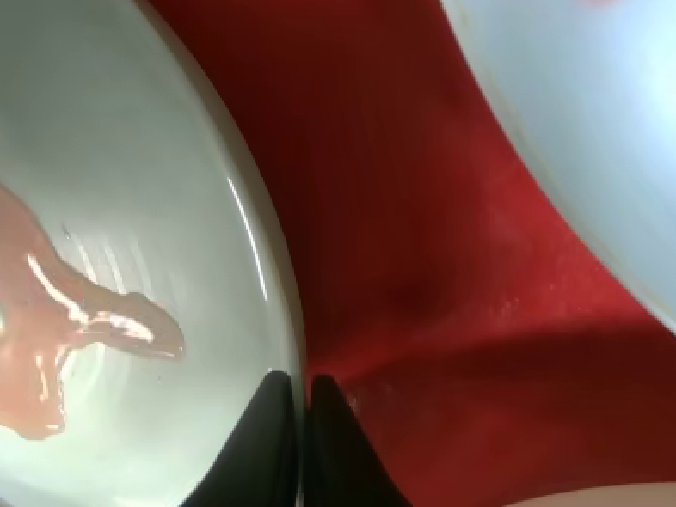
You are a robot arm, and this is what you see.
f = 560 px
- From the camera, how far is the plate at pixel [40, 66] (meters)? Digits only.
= 0.108
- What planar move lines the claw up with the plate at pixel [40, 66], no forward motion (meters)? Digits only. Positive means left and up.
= (0.050, 0.049)
